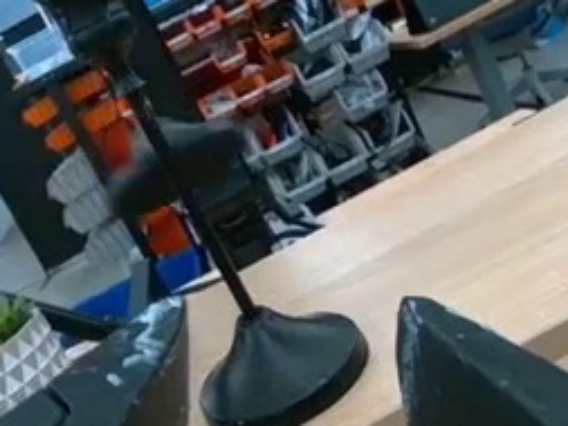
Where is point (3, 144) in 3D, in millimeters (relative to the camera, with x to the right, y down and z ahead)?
(-1642, -400, 4130)

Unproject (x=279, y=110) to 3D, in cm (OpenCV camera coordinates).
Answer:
(-2.0, -34.0, 243.9)

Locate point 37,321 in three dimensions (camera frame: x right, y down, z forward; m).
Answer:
(-0.218, 0.096, 0.629)

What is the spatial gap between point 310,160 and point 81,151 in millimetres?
930

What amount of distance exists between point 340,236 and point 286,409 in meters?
0.16

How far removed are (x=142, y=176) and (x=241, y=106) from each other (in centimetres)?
214.8

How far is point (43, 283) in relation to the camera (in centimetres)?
431.0

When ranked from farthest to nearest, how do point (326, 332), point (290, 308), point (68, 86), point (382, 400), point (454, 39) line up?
point (68, 86), point (454, 39), point (290, 308), point (326, 332), point (382, 400)

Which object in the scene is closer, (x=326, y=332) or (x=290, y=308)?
(x=326, y=332)

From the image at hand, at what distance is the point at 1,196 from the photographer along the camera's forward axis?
165.75 inches

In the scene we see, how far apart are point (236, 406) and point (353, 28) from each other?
2204 millimetres

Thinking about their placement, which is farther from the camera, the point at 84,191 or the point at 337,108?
the point at 84,191

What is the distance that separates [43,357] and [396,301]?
0.41 m

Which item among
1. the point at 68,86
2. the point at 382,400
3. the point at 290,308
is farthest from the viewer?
the point at 68,86

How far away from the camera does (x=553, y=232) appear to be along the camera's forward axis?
29.9 cm

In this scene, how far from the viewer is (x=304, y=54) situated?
94.01 inches

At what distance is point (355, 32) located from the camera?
2359 millimetres

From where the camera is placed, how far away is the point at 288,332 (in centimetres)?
27.7

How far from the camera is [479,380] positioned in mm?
79

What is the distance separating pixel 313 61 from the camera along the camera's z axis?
2.40 metres

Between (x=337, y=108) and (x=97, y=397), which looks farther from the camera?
(x=337, y=108)

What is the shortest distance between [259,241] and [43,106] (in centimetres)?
212.2

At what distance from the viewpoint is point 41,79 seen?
258.9 cm
